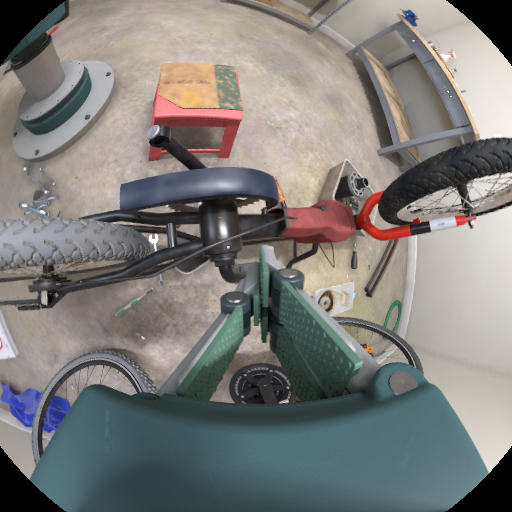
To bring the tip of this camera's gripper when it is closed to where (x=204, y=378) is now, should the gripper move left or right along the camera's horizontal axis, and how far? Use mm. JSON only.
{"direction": "left", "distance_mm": 26}

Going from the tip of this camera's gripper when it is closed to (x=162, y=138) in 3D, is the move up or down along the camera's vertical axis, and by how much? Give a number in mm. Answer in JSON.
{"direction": "up", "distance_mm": 142}

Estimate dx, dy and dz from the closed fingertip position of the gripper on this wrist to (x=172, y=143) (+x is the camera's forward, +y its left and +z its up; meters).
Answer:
(-0.015, 0.089, 0.139)

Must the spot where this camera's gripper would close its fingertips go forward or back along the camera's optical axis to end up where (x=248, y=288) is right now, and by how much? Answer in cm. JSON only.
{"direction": "back", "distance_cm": 3.8}

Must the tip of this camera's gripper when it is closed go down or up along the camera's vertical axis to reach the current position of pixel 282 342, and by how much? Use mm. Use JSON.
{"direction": "down", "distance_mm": 29}

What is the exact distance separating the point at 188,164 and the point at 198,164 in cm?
1.4

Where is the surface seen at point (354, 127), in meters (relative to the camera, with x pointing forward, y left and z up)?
(1.052, -0.718, 0.936)

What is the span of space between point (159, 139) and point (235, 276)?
0.663 feet

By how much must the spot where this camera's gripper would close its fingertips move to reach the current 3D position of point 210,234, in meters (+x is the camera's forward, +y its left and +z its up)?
(0.064, 0.062, 0.052)

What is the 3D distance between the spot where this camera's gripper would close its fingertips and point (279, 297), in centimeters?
6.3

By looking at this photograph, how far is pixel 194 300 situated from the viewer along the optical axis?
0.678 m

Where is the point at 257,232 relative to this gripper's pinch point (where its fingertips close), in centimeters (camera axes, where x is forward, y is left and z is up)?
(10.8, 0.2, 5.9)

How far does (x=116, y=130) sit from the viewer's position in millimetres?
490

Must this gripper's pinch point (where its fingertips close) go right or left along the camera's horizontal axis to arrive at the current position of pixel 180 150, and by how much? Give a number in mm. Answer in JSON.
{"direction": "left", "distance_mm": 85}

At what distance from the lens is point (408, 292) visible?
1.455 meters

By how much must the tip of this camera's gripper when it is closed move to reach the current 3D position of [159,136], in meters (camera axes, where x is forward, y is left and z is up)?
(-0.034, 0.095, 0.137)

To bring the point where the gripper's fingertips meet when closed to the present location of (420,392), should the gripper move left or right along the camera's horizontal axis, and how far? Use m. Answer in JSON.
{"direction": "right", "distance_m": 0.040}

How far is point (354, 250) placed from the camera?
1.025 m

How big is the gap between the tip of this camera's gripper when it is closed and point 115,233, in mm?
184
